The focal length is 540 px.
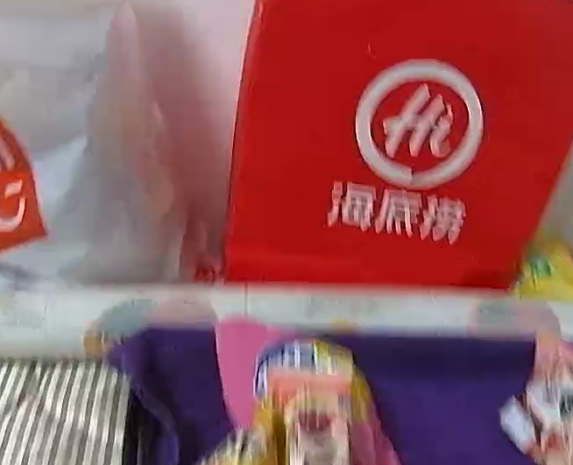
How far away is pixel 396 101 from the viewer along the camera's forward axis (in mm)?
335

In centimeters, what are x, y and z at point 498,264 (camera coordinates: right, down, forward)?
(16.0, 2.1, 38.8)

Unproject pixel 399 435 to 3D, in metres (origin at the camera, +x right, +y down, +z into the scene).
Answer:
(0.062, 0.114, 0.283)

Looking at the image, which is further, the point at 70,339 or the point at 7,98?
the point at 70,339

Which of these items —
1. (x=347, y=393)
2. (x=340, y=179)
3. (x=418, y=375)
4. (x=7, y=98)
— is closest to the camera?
(x=347, y=393)

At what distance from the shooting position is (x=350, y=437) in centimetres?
21.5

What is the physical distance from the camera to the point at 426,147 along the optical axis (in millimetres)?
348

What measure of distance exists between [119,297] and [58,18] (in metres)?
0.17

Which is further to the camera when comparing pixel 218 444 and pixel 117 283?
pixel 117 283

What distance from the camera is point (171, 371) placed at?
286 mm

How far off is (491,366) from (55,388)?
28.3cm

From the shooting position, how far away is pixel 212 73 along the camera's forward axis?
0.42m

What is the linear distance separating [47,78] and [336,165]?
0.625ft

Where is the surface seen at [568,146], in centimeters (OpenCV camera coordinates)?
(19.3, -7.0, 34.5)

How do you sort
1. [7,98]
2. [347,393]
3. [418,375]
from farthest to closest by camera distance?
[418,375] > [7,98] > [347,393]

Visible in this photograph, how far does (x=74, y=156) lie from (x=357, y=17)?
0.18 metres

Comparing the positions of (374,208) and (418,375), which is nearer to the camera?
(418,375)

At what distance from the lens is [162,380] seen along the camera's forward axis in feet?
0.91

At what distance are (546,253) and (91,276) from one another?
14.91 inches

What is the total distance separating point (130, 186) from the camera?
328mm

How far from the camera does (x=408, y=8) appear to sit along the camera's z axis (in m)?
0.31

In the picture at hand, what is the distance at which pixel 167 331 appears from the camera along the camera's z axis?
0.982 feet

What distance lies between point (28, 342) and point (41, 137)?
118 mm
